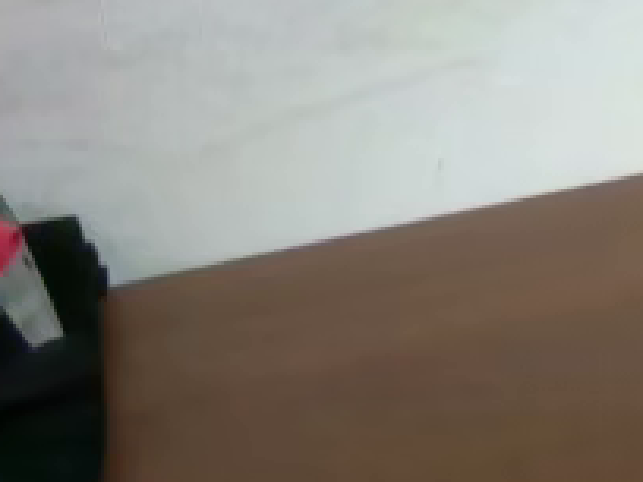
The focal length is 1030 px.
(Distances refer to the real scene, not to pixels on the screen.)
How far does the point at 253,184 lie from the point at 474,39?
15.5cm

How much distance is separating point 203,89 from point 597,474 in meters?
0.33

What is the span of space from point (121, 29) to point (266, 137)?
96mm

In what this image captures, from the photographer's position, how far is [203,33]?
23.14 inches

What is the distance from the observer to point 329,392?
48.1 centimetres

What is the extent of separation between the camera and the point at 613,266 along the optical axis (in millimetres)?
539

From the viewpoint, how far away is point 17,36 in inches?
22.85

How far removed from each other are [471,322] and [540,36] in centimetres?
19.7

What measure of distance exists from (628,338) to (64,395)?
0.826 ft

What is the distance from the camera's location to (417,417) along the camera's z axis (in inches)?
17.59

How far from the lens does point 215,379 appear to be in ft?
1.68

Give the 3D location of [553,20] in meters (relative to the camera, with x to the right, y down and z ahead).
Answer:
(0.138, -0.131, 0.605)

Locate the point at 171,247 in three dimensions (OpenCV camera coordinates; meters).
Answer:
(-0.085, 0.005, 0.633)

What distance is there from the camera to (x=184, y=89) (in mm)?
599

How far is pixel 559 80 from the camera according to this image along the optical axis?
2.032 ft

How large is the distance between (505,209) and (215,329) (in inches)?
7.79

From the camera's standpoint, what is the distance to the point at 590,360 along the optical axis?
1.514ft

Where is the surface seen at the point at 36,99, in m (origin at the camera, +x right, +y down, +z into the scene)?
(-0.149, -0.075, 0.593)
